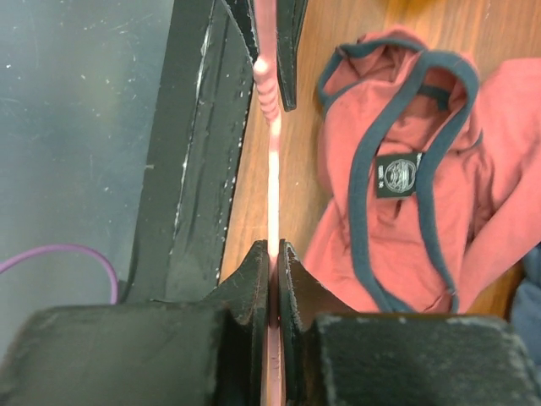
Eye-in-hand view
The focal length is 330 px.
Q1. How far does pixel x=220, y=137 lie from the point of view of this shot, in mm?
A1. 387 millimetres.

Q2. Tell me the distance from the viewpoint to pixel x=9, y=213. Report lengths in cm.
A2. 42.0 centimetres.

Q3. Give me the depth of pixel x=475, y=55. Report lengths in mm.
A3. 351 millimetres.

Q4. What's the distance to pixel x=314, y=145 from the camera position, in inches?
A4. 14.8 inches.

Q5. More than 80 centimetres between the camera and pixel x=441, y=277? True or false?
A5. False.

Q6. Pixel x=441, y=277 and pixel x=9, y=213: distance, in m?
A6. 0.512 metres.

